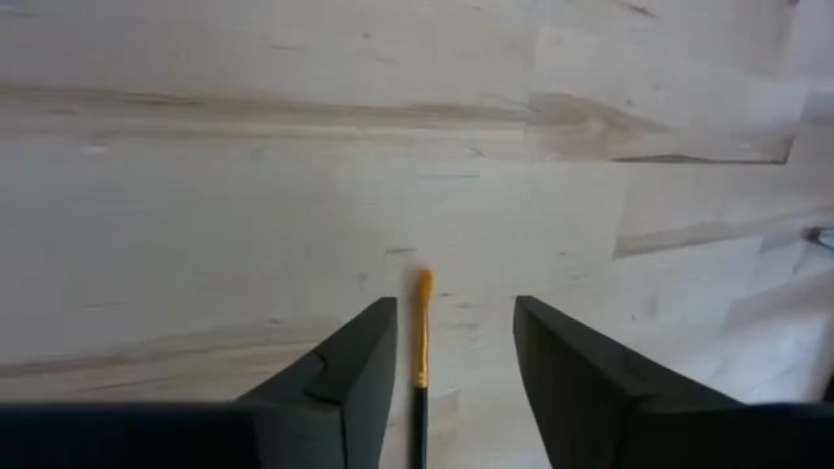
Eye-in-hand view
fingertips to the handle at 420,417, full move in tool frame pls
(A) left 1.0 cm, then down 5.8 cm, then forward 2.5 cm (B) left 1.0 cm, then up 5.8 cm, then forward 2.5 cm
(A) left 1.0 cm, then down 5.8 cm, then forward 2.5 cm
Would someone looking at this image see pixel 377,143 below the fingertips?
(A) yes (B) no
(B) no
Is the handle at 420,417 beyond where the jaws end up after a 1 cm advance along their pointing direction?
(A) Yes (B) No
(A) Yes
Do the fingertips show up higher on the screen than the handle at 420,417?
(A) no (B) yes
(B) yes
